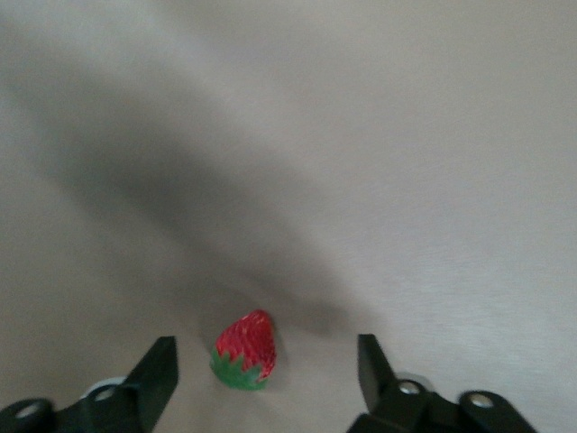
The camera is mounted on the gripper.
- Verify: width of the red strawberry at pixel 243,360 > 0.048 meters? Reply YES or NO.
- NO
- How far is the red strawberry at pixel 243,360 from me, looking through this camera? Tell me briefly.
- From the lens, the red strawberry at pixel 243,360 is about 15.8 centimeters away.
